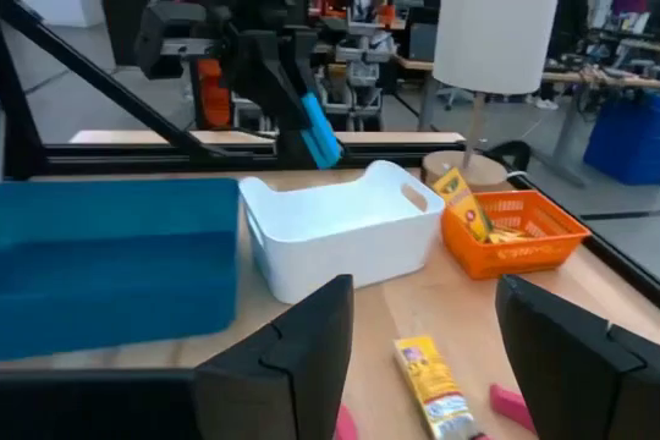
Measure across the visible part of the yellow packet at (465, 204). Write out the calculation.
Actual size: about 9.2 cm
Edge pixels: (443, 176), (488, 233)
Apparent size = sqrt((488 - 443)^2 + (233 - 176)^2) = 73 px
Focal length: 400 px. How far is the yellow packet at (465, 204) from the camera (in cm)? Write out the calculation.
Distance = focal length * actual size / apparent size = 400 * 9.2 / 73 = 50.4 cm
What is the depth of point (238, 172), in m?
0.616
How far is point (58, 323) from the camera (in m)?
0.294
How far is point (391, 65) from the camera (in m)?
2.240
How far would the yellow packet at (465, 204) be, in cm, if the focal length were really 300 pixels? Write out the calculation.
Distance = focal length * actual size / apparent size = 300 * 9.2 / 73 = 37.8 cm
